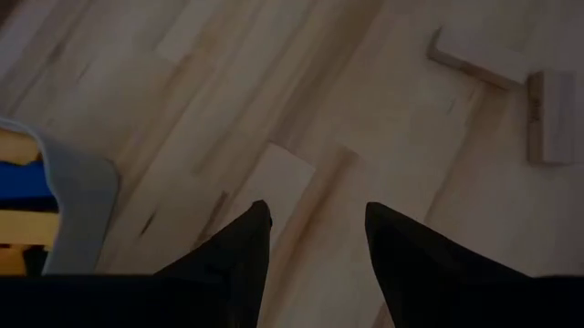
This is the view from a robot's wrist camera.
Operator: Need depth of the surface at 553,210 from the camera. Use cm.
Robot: approx. 23.3 cm
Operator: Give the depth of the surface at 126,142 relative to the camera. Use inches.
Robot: approx. 9.0 in
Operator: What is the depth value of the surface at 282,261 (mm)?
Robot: approx. 222 mm
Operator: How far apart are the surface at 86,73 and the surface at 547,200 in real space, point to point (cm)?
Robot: approx. 38.4 cm
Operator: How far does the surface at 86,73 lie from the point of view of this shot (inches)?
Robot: approx. 9.2 in
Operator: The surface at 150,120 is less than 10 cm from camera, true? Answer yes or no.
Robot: no
